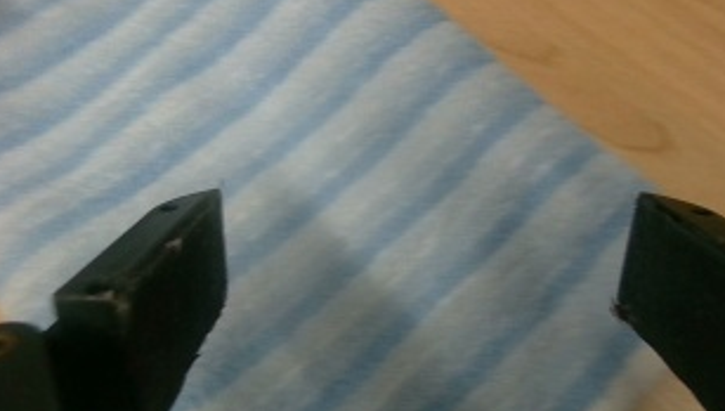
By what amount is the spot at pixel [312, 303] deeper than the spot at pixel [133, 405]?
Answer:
7.1cm.
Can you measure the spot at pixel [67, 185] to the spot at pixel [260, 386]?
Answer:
8.6cm.
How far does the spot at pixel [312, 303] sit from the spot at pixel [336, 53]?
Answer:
8.0cm.
